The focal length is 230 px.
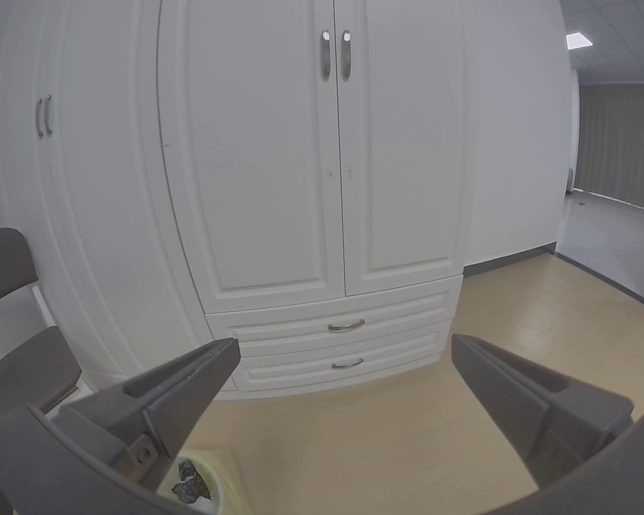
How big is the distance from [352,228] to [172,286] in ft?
1.64

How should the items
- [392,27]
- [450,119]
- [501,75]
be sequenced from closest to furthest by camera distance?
1. [392,27]
2. [450,119]
3. [501,75]

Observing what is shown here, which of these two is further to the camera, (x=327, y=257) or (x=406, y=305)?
(x=406, y=305)

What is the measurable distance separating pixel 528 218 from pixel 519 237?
161mm

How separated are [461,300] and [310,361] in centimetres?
96.5

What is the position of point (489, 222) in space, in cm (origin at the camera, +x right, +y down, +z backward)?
(107.0, -19.4, -124.4)

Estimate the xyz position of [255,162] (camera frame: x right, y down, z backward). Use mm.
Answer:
(-146, -201, -464)

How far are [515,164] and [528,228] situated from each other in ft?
1.83

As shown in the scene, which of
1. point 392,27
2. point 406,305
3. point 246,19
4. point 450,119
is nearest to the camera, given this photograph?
point 246,19

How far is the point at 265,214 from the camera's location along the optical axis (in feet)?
1.70

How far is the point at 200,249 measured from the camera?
20.97 inches

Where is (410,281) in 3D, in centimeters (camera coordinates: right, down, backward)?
(26.0, 7.4, -65.6)

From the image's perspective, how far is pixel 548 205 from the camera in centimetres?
126.1

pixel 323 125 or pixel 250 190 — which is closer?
pixel 323 125

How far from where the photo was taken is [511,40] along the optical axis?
71.5cm

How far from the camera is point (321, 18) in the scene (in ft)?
1.10

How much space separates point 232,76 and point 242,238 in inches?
14.19

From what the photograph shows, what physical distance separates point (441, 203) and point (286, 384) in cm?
77.6

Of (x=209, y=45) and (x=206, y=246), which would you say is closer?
(x=209, y=45)

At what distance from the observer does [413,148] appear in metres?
0.49

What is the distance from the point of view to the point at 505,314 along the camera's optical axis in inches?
40.66

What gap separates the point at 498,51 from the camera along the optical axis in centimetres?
75.5

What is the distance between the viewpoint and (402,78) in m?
0.41
